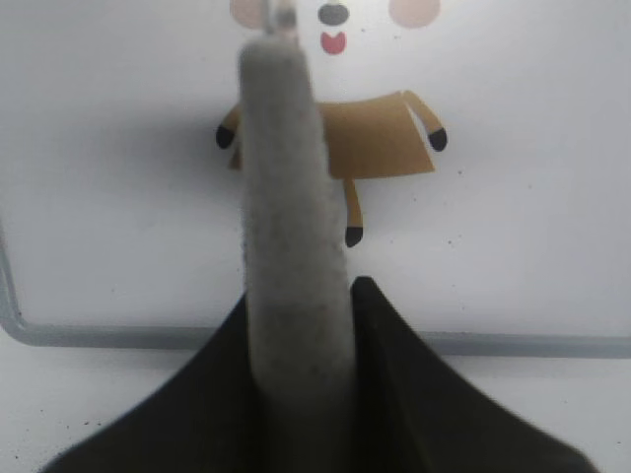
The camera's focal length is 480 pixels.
Could you work out the distance between pixel (272, 305) and pixel (599, 141)? (Unit: inches) -> ~4.4 in
Tell me the distance between the camera and pixel (272, 305). (Unit: inches) -> ~3.4 in
Depth reading at pixel (599, 141)? (Unit: inches) -> ~5.5 in
What's the camera depth reading for pixel (333, 398)? (Unit: inches) -> ~3.3 in
Depth ordering question: pixel (203, 192) in front of pixel (407, 426) relative to the camera? -> no
Along the viewing direction, how far away is pixel (235, 364)? (Unit: inches) -> ~3.2 in
How far into the scene is pixel (66, 399), counting from the camera? (Unit: inches) -> ~7.4 in
